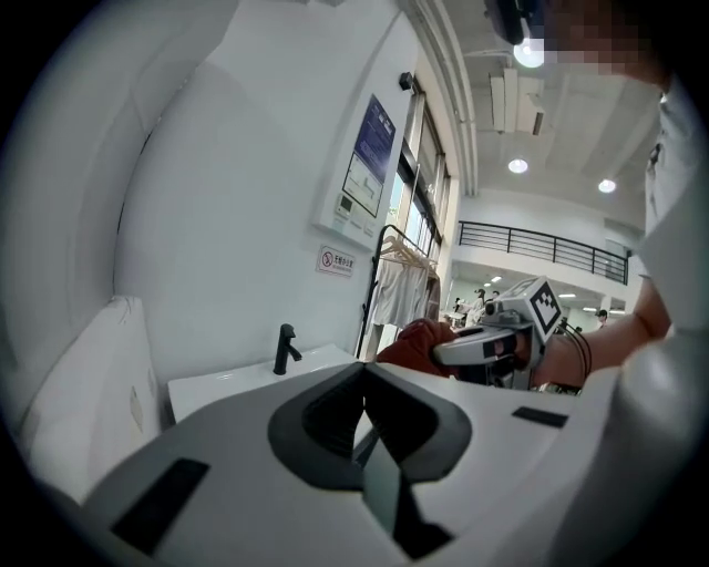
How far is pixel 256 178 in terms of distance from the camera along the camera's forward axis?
0.41 m

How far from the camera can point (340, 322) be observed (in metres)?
0.89

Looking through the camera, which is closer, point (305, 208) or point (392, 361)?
point (392, 361)

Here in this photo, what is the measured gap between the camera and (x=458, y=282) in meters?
5.33

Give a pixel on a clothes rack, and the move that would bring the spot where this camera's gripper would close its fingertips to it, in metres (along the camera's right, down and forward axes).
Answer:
(398,277), offset (0.310, -0.094, 1.214)

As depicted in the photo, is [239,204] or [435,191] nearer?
[239,204]

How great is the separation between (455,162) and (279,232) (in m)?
4.91

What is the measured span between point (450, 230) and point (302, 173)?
440.4cm

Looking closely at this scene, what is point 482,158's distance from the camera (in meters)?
3.40

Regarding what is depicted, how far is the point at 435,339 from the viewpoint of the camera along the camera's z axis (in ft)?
0.63

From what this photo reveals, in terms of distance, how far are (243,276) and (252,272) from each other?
0.03 m

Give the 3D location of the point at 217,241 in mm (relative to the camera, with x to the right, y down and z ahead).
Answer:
(-387, -111, 372)

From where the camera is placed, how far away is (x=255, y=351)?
20.49 inches

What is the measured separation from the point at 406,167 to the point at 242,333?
7.222 feet

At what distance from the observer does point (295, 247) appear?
59.6 centimetres

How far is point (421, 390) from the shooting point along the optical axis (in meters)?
0.07

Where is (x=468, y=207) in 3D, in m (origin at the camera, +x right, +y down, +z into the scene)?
(3.567, -2.450, 4.631)
